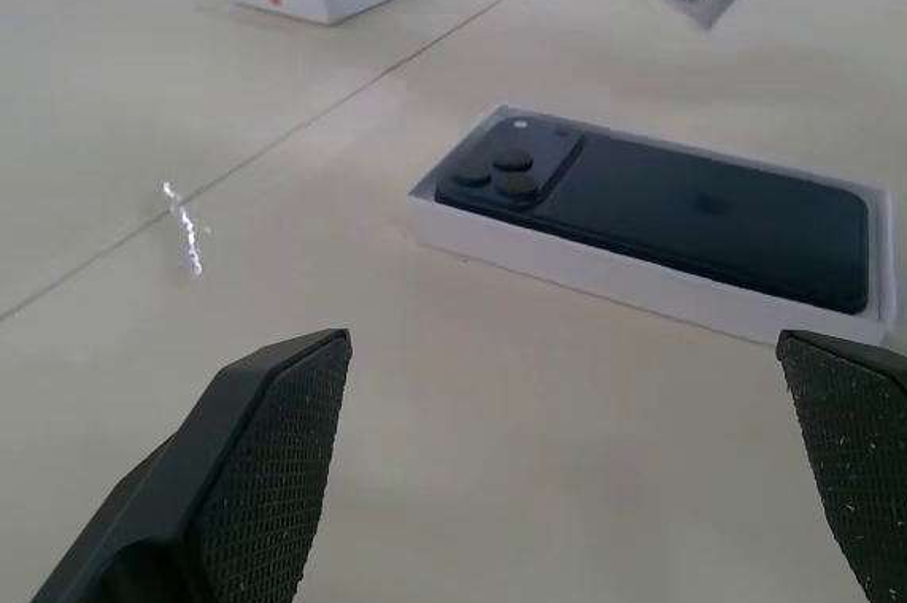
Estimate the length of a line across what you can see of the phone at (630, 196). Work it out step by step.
True span: about 16.4 cm
Edges: (454, 150), (868, 258)
Span in the image = sqrt((868 - 454)^2 + (258 - 150)^2) = 428 px
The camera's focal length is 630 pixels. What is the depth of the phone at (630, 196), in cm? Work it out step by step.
Distance = focal length * true span / span in the image = 630 * 16.4 / 428 = 24.1 cm
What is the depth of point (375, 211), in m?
0.271
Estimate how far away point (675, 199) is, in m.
0.242
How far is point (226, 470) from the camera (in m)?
0.062
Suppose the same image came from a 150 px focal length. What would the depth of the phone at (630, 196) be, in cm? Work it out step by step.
Distance = focal length * true span / span in the image = 150 * 16.4 / 428 = 5.7 cm
